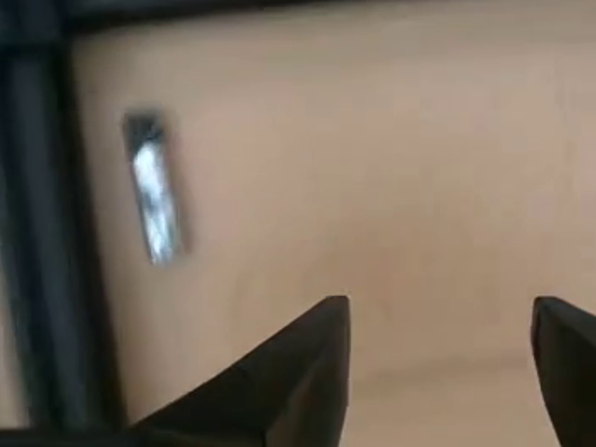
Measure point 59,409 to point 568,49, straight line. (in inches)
~7.3in
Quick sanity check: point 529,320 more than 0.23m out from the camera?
nope
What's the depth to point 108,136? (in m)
Point 108,136 sits about 0.180m away.
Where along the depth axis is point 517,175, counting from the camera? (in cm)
Roughly 16.1cm from the viewpoint.
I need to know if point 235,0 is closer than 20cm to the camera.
yep
